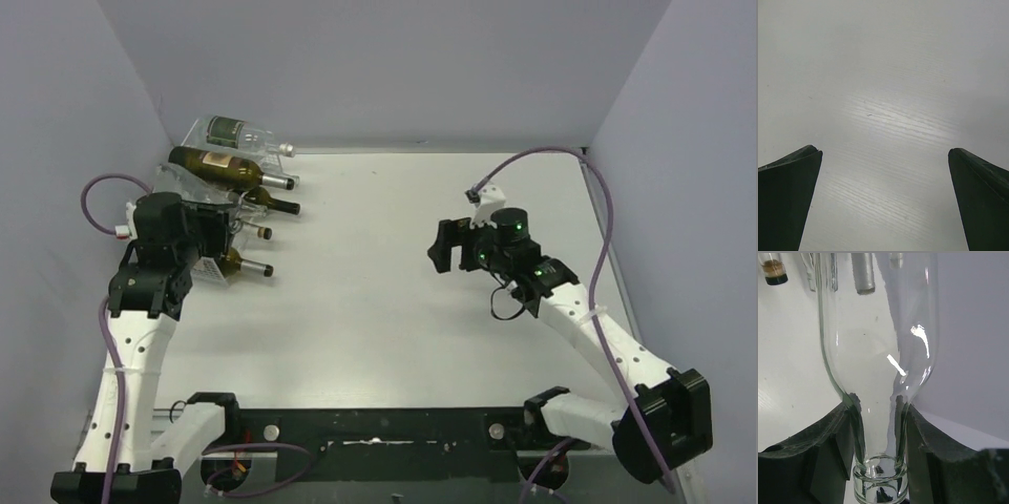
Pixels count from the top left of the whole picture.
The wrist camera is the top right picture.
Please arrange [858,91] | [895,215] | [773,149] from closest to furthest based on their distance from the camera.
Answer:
[895,215]
[858,91]
[773,149]

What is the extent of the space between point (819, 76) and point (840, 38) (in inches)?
2.76

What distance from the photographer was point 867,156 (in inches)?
13.03

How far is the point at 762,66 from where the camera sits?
1.329 feet

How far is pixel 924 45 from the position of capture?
32.8cm

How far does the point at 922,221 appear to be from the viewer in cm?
29.9

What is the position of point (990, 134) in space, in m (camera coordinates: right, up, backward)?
(0.140, -0.012, -0.289)

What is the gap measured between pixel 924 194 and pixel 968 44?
21.5 centimetres

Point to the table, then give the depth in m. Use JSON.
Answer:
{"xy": [884, 157], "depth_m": 0.324}

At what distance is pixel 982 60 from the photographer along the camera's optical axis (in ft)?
0.996

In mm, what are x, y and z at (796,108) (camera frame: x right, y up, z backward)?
(-145, 28, -375)

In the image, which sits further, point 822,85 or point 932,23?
point 822,85

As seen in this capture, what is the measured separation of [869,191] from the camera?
324 mm

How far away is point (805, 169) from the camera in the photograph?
0.401 ft

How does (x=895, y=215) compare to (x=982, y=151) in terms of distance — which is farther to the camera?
(x=895, y=215)

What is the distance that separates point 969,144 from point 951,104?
59 mm

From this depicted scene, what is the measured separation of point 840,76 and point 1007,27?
0.251 metres

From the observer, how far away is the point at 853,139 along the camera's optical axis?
13.38 inches
